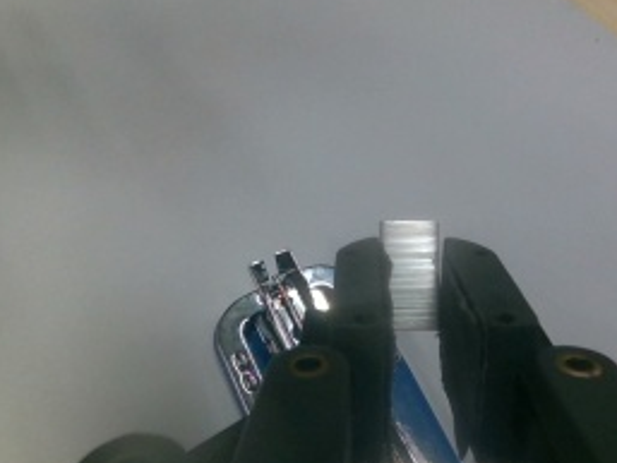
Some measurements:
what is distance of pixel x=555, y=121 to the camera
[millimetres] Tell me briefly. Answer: The distance from the camera to pixel x=555, y=121 is 243mm.
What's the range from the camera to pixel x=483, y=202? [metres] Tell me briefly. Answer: From the viewpoint of this photo, pixel x=483, y=202 is 0.222m away.
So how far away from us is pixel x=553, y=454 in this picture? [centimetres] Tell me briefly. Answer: The depth of pixel x=553, y=454 is 6.1cm.
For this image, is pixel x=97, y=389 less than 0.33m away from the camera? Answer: yes
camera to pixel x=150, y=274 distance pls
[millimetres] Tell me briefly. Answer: Measured from the camera, pixel x=150, y=274 is 217mm away.
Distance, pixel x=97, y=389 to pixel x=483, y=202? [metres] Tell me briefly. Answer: Measured in 3D, the distance from pixel x=97, y=389 to pixel x=483, y=202 is 0.169m.
